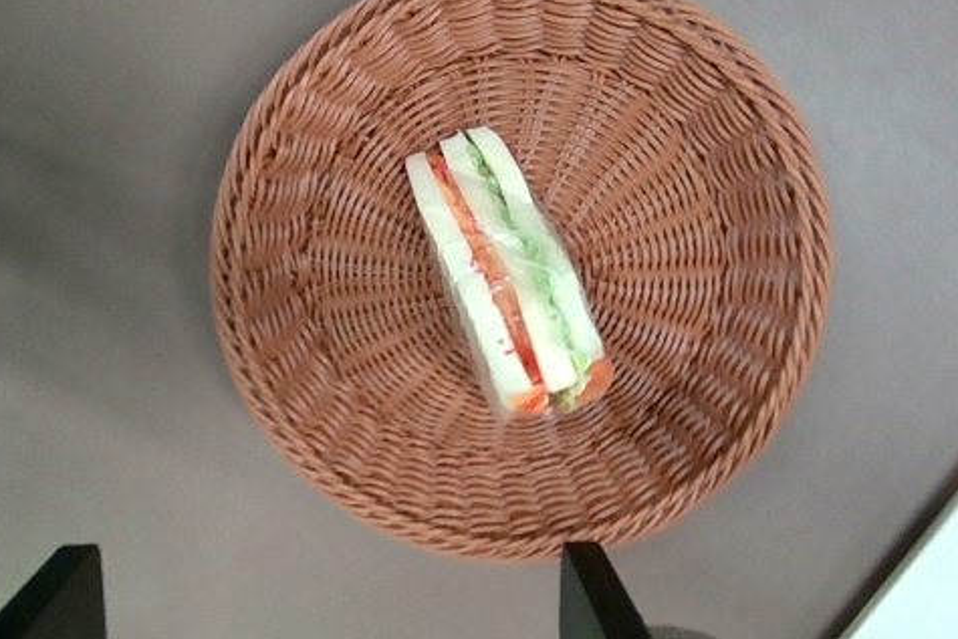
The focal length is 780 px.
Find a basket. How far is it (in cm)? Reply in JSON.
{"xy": [688, 206], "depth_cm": 39.6}
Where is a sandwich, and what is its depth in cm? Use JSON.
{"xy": [503, 275], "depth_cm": 32.9}
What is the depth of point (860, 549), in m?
0.46
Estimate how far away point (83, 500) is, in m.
0.48
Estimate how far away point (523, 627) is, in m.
0.48
